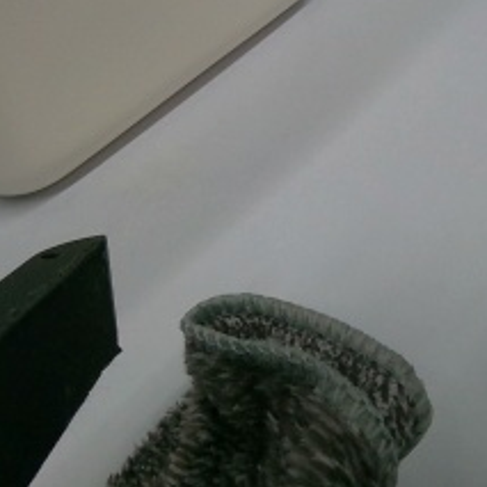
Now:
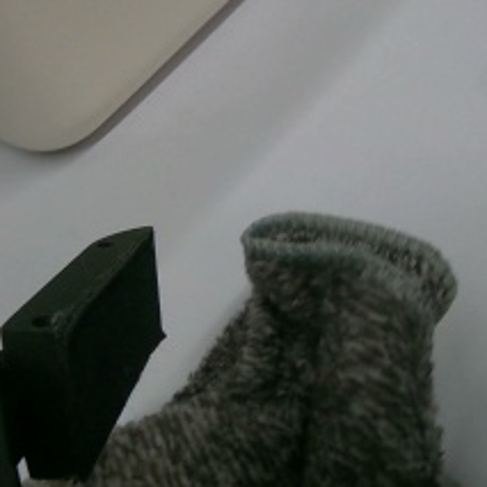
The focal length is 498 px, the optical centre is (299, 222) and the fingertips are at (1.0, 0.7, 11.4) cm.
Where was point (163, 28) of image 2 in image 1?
[149, 79]
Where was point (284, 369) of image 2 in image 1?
[219, 485]
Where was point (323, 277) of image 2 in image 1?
[270, 384]
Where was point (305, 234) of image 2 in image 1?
[259, 321]
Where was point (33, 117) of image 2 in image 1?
out of view
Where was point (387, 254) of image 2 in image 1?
[350, 362]
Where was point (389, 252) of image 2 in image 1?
[353, 359]
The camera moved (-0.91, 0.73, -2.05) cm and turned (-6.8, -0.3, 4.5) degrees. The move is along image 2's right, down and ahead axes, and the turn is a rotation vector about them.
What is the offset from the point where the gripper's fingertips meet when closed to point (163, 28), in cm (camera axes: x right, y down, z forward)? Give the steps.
Same point in image 1: (149, 79)
Lens distortion: small
With the camera's turn undone = (149, 79) rotated by (6.8, 0.3, -4.5) degrees = (132, 26)
Shift in x = 132 − 163 = -31 px
Pixels from centre = 132 − 299 = -167 px
Depth = (focal length × move right − pixels from centre × move ahead) / shift = (498 × (-0.91) − (-167) × (-2.05)) / (-31) = (-453.18 − 342.35) / (-31) = -795.53 / (-31) = 25.7 cm
Right of the camera = (x − centre x) × depth / focal length = (163 − 299) × 25.7 / 498 = -7.0 cm
Down from the camera = (y − centre y) × depth / focal length = (28 − 222) × 25.7 / 498 = -10.0 cm
From the fingertips = (right, down, depth) − fingertips = (-7.0, -10.0, 25.7) − (1.0, 0.7, 11.4) = (-8.0, -10.7, 14.3) cm
Would closing now pinch that exact spot? no
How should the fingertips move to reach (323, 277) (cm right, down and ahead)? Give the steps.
Same point in image 1: (270, 384)
Lens distortion: small
With the camera's turn undone = (270, 384) rotated by (6.8, 0.3, -4.5) degrees = (284, 322)
Shift in y = 322 − 277 = 45 px
Pixels from centre = 322 − 222 = 100 px
Depth = (focal length × move down − pixels from centre × move ahead) / shift = (498 × 0.73 − 100 × (-2.05)) / 45 = (363.54 − (-205)) / 45 = 568.54 / 45 = 12.6 cm
Right of the camera = (x − centre x) × depth / focal length = (323 − 299) × 12.6 / 498 = 0.6 cm
Down from the camera = (y − centre y) × depth / focal length = (277 − 222) × 12.6 / 498 = 1.4 cm
From the fingertips = (right, down, depth) − fingertips = (0.6, 1.4, 12.6) − (1.0, 0.7, 11.4) = (-0.4, 0.7, 1.2) cm
Would closing now pinch that exact spot? maybe
